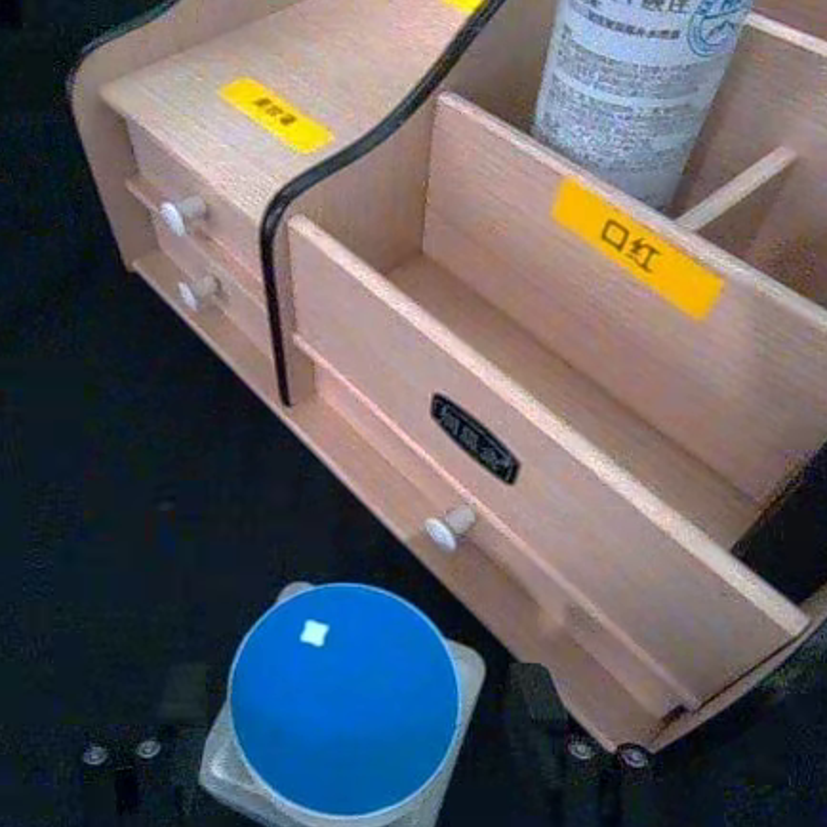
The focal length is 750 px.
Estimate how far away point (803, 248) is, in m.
0.217
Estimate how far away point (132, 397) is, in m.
0.290
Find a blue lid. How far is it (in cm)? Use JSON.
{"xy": [342, 677], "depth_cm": 17.3}
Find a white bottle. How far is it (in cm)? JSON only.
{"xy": [639, 60], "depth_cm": 17.5}
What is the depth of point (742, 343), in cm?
18.0
